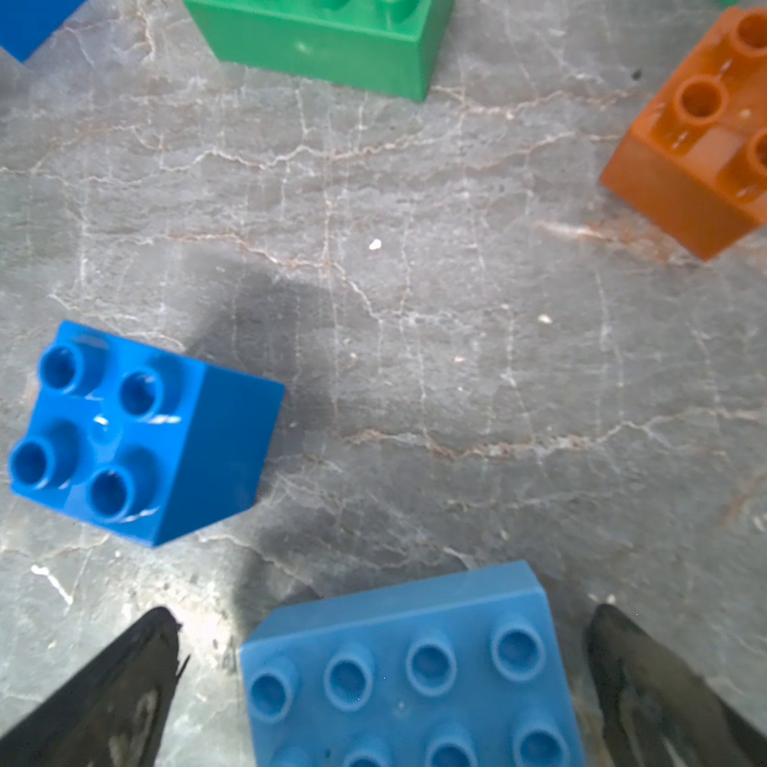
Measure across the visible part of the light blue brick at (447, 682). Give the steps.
True size ≈ 5.9 cm
Edges: (250, 719), (561, 662)
Apparent size = √((561 - 250)² + (719 - 662)²) = 316 px
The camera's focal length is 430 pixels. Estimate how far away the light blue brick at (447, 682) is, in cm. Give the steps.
Distance from the camera = focal length × true size / apparent size = 430 × 5.9 / 316 = 8.0 cm
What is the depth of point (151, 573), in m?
0.114
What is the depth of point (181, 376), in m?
0.078
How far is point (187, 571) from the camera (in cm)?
11.3
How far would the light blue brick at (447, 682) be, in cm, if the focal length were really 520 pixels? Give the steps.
Distance from the camera = focal length × true size / apparent size = 520 × 5.9 / 316 = 9.7 cm
